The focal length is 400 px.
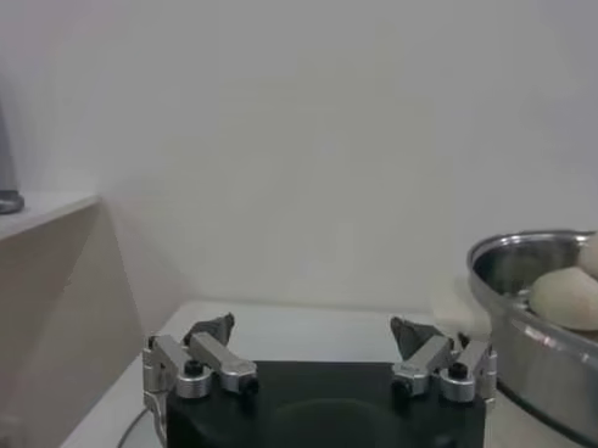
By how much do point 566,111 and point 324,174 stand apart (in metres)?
0.38

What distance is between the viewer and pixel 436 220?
2.225ft

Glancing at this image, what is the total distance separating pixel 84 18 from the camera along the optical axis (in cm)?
67.1

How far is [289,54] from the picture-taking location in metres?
0.64

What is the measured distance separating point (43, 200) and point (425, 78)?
0.68 metres

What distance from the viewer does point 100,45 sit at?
681 millimetres

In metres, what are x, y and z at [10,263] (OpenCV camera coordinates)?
(-0.607, 0.083, 0.833)

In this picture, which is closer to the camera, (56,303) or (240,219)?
(240,219)

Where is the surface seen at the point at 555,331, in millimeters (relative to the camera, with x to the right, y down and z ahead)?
(164, 69, 253)

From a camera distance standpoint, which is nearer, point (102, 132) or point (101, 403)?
point (101, 403)

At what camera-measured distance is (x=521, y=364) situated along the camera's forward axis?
282 mm

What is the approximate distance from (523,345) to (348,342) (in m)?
0.37

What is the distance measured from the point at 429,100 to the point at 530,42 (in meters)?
0.16

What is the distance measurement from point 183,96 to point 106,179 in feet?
0.72

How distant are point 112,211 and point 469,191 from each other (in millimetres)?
647

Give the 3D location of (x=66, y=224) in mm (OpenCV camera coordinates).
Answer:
(-461, 1, 788)

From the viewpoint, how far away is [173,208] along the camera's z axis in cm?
74.4

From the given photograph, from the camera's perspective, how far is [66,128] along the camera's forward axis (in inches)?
28.92

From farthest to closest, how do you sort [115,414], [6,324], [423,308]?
1. [6,324]
2. [423,308]
3. [115,414]

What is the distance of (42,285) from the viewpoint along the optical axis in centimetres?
83.6

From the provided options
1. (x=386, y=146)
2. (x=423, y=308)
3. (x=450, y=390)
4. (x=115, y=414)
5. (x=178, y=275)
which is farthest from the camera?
(x=178, y=275)

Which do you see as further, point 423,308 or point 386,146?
point 423,308

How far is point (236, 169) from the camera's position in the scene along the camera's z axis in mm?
706
